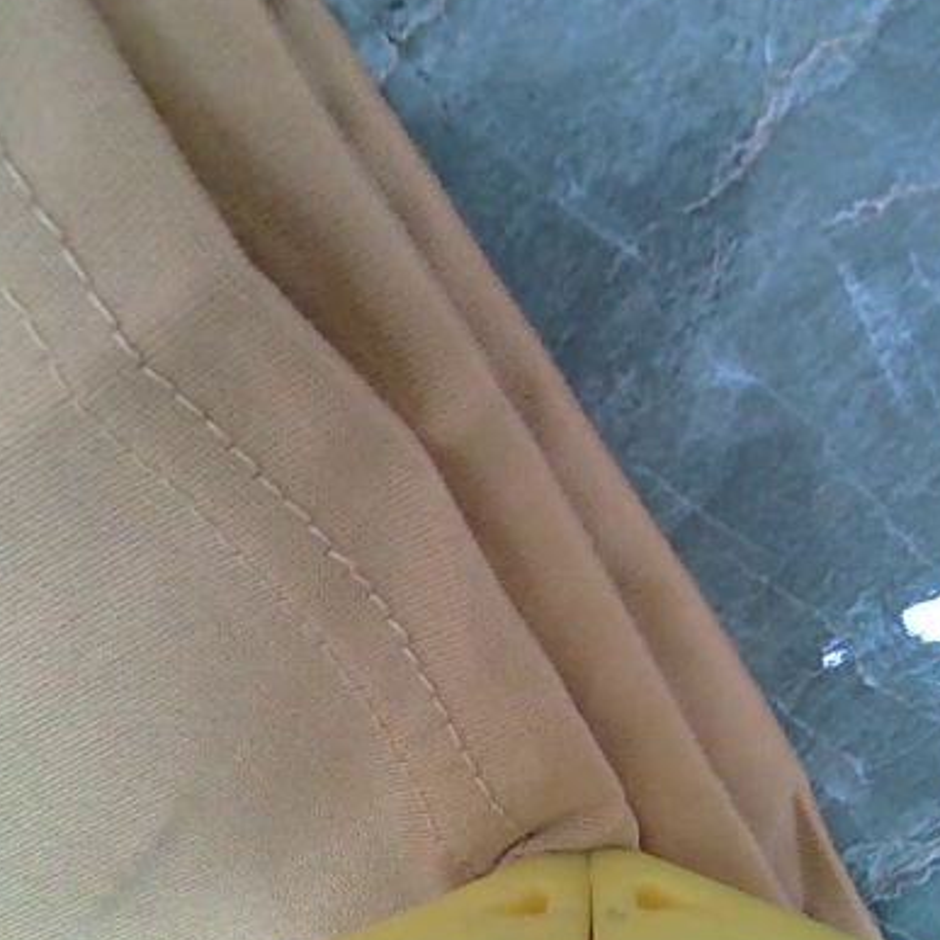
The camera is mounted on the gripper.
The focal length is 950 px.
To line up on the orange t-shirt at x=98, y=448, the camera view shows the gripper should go up.
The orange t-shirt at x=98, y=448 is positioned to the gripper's left.
